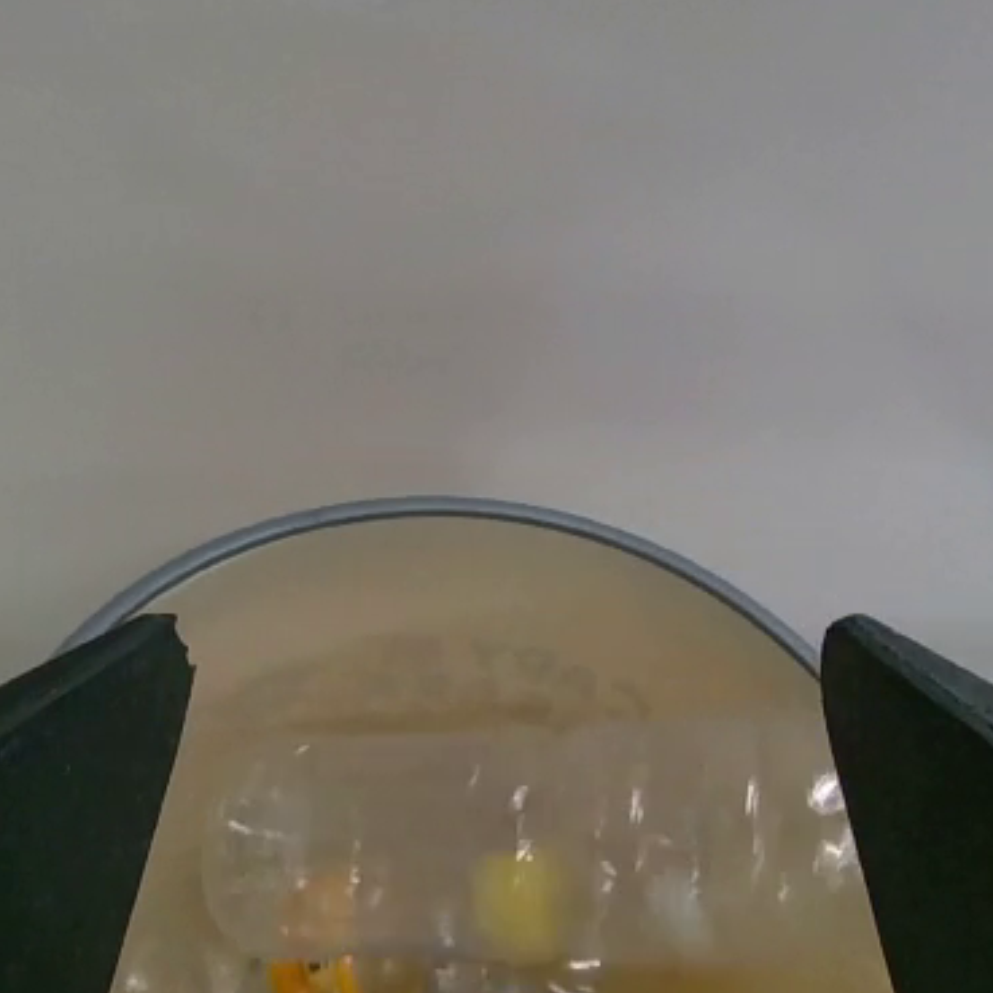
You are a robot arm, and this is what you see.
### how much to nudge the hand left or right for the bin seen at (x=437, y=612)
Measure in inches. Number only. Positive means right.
-1.1

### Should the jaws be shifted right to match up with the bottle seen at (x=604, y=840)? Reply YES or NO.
YES

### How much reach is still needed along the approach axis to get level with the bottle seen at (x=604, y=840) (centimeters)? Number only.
6.3

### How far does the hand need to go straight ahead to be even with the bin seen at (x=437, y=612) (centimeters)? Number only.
10.9

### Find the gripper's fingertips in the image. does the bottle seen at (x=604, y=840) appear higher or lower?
lower

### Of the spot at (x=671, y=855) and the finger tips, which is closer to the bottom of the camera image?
the spot at (x=671, y=855)

